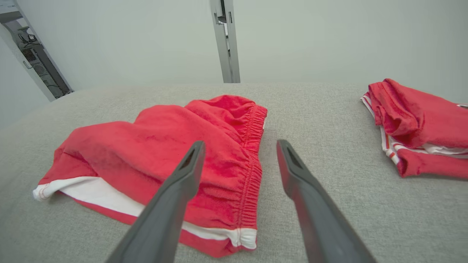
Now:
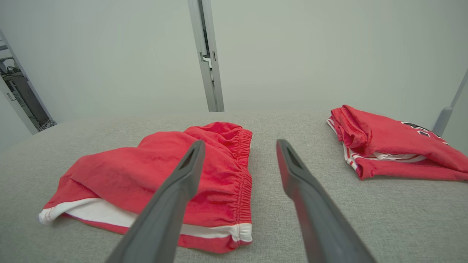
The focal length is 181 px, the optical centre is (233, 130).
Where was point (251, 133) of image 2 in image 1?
[265, 110]
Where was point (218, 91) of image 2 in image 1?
[234, 60]
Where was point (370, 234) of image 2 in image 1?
[409, 251]
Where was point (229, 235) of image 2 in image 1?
[227, 238]
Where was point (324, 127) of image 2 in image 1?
[357, 106]
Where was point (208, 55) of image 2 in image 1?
[224, 17]
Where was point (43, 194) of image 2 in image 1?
[45, 167]
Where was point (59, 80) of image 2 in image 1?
[73, 48]
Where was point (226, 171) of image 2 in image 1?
[230, 160]
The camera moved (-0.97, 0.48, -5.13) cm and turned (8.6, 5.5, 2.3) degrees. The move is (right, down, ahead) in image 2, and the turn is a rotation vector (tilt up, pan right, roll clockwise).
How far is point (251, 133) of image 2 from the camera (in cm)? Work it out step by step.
Match in image 1: (265, 110)
Lens distortion: small
Without the rotation = (265, 110) rotated by (-8.6, -5.5, -2.3) degrees = (247, 136)
Disparity in x = 247 - 251 = -4 px, too small to triangulate
Depth by eye ≈ 29.0 cm
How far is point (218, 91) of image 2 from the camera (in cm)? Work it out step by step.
Match in image 1: (234, 60)
Lens distortion: small
Without the rotation = (234, 60) rotated by (-8.6, -5.5, -2.3) degrees = (215, 90)
Disparity in x = 215 - 218 = -3 px, too small to triangulate
Depth by eye ≈ 81.2 cm
